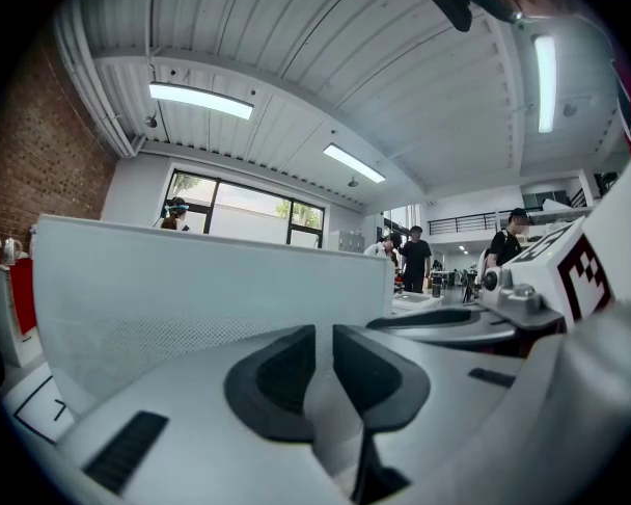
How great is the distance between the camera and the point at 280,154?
2476 millimetres

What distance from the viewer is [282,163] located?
276.6 centimetres

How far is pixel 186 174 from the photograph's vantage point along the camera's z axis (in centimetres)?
236.6

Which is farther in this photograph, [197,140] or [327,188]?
[327,188]

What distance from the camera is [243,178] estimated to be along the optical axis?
278.8 cm

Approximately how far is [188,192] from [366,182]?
3670 millimetres

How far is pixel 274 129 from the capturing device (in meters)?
1.90

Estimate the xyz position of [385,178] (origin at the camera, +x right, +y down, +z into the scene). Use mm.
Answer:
(1152, -1227, 2289)

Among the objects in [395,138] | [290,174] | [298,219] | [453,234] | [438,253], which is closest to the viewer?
[395,138]

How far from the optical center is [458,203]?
4029 mm

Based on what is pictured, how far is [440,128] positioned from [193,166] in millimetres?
4021

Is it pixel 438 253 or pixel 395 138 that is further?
pixel 438 253

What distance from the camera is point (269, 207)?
3.32 meters

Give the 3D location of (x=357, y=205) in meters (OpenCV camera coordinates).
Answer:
(1.207, -1.364, 4.290)

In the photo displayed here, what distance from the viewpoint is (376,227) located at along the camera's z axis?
4.44m

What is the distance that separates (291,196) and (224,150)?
172.8cm

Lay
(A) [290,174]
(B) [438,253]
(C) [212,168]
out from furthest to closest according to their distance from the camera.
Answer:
(B) [438,253] > (A) [290,174] > (C) [212,168]

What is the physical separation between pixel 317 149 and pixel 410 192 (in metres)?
2.39

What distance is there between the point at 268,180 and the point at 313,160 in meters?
1.06

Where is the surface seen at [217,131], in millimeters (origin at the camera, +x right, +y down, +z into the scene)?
(-1553, -1874, 1842)

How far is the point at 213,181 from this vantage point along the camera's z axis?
2.66m

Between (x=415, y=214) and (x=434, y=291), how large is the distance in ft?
14.76
